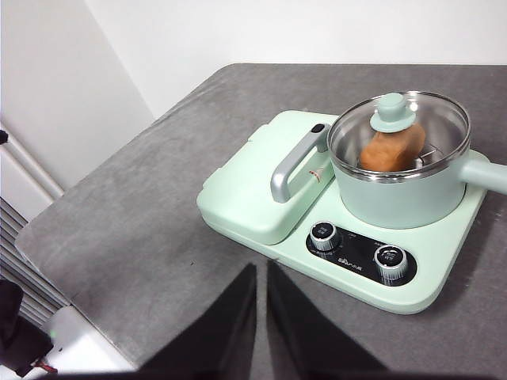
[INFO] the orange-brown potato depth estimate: 42 centimetres.
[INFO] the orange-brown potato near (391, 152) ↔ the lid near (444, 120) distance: 8 centimetres.
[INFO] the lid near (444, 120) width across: 10 centimetres.
